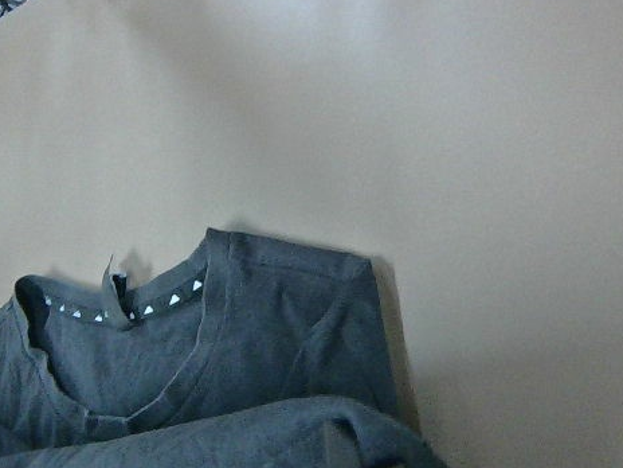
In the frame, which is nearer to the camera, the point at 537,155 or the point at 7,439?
the point at 537,155

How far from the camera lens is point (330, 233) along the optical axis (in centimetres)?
33.5

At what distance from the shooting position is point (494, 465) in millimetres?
261

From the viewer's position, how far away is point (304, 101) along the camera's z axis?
369 mm

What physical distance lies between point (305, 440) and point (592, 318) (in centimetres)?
13.3

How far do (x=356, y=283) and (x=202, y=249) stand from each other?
119 millimetres

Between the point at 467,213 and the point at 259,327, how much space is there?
13.0cm

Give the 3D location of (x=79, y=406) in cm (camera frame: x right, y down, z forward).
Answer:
(-15.7, 11.7, 42.2)

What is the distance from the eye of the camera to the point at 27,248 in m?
0.52

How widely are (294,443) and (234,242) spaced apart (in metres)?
0.19

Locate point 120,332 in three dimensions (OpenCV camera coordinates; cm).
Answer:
(-12.9, 6.6, 41.9)

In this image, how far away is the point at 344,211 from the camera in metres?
0.33

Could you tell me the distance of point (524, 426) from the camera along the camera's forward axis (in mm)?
258

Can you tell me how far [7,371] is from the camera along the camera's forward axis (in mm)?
486

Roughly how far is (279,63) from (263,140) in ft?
0.17

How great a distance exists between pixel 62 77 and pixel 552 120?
1.403 ft

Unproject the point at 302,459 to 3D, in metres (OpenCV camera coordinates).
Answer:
(-0.003, 0.069, 0.191)

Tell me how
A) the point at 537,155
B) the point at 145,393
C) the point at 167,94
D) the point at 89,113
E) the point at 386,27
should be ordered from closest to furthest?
the point at 537,155 → the point at 386,27 → the point at 145,393 → the point at 167,94 → the point at 89,113

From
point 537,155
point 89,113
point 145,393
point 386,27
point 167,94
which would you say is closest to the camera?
point 537,155

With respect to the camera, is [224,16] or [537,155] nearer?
[537,155]

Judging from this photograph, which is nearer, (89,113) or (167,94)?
(167,94)

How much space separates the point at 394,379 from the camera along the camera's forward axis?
0.29 meters

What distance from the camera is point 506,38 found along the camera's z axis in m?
0.30
